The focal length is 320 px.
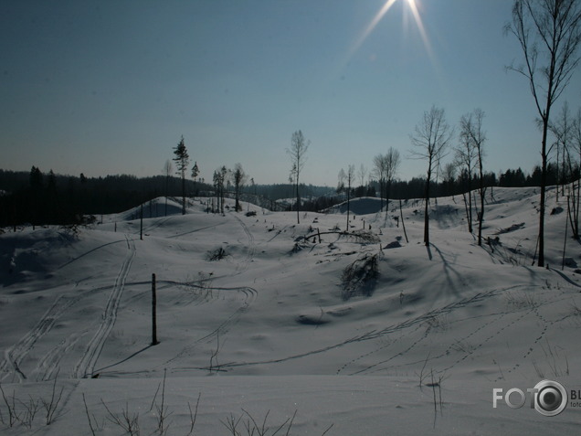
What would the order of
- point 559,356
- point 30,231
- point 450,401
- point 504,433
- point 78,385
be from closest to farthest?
point 504,433 < point 450,401 < point 78,385 < point 559,356 < point 30,231

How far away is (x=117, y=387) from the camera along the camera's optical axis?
15.8ft

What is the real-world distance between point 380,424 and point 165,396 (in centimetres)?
281

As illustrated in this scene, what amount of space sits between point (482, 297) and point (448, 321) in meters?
2.05

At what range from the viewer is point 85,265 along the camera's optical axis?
20903 mm

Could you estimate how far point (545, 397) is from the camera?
3.78 meters

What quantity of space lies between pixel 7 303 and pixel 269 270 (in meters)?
13.5

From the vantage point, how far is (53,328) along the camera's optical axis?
1371 cm

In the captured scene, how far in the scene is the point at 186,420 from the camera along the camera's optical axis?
11.6 feet

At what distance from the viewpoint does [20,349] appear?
1193 centimetres

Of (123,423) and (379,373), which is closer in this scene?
(123,423)

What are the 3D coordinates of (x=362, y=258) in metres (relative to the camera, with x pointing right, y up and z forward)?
(3.63, -2.04, 16.17)

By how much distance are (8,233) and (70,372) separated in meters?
19.8

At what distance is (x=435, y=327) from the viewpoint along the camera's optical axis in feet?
31.7

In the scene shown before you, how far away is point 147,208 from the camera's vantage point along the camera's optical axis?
7589 cm

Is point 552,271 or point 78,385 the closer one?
point 78,385

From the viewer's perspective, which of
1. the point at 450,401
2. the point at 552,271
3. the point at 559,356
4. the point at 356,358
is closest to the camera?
the point at 450,401

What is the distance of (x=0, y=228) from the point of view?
26175mm

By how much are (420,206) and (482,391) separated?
5552 centimetres

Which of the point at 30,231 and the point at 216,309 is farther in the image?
the point at 30,231

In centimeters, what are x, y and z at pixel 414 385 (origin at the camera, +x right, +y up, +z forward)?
(189, -255, 487)

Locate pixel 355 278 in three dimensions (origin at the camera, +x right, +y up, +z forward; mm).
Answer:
(3068, -2831, 15011)

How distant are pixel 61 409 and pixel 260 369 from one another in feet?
18.4
